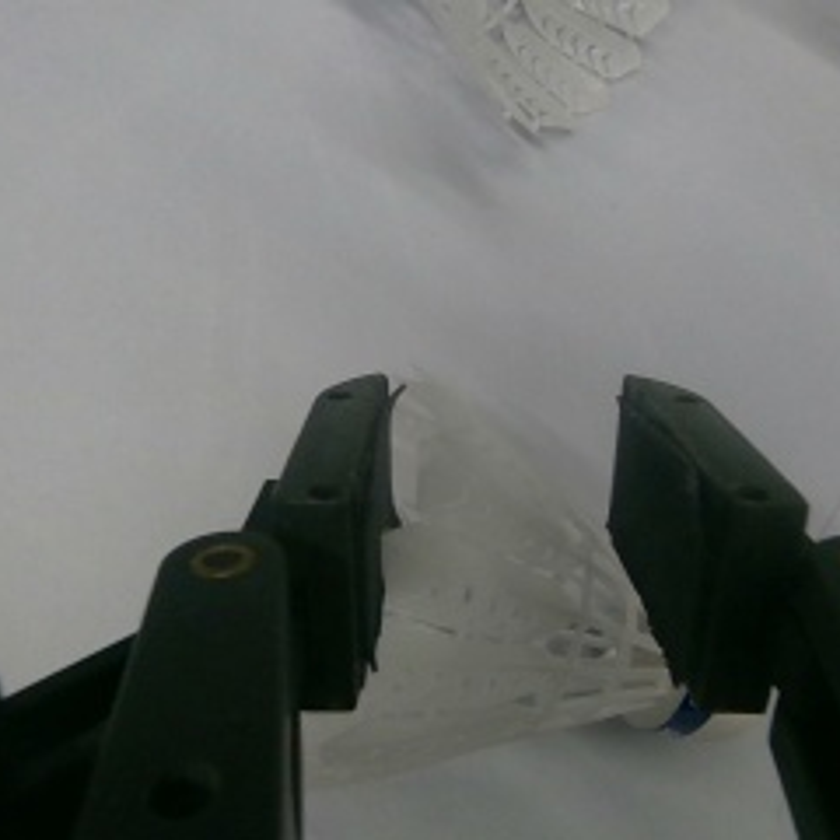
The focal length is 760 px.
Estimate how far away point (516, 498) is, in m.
0.15
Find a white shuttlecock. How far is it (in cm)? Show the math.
Location: (519, 656)
Edge pixels: (442, 394), (499, 739)
Size in pixels = sqrt((499 - 442)^2 + (739 - 394)^2) = 350 px
Actual size ≈ 6.8 cm
Depth = focal length * actual size / size in pixels = 760 * 6.8 / 350 = 14.8 cm
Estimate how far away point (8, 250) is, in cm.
17.3
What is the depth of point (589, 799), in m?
0.14
